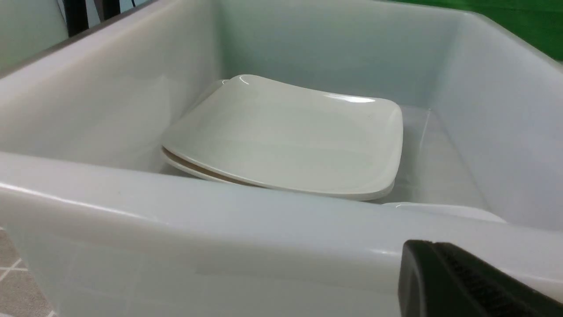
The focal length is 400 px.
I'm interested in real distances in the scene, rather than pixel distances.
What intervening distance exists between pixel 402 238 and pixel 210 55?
480mm

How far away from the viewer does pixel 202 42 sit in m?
0.525

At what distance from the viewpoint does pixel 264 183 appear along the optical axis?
1.146 feet

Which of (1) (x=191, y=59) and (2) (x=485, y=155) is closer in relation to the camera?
(2) (x=485, y=155)

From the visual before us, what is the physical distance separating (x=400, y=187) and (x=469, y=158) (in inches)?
4.07

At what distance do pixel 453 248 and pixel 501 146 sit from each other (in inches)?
13.68

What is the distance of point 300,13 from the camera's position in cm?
57.0

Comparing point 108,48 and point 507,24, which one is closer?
point 108,48

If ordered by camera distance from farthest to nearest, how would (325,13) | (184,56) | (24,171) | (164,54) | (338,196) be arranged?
1. (325,13)
2. (184,56)
3. (164,54)
4. (338,196)
5. (24,171)

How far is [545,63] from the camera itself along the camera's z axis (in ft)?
1.211

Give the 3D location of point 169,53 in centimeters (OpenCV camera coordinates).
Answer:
(-11.9, -11.5, 41.8)

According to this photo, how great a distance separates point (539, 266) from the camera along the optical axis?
0.134 metres

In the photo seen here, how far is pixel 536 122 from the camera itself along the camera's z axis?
14.09 inches

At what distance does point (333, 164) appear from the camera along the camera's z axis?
1.414ft

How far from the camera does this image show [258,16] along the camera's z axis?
1.892 feet

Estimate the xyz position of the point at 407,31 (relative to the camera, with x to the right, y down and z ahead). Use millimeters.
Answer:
(176, -188, 568)

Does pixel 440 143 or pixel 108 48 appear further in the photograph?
pixel 440 143

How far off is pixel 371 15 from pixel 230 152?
30.0cm

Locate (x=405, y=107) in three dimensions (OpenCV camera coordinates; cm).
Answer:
(18.6, -8.6, 60.9)

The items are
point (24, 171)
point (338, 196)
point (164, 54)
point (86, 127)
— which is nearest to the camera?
point (24, 171)

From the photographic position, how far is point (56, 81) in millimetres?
247

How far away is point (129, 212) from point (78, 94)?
0.160 meters

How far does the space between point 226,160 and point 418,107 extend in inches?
13.56
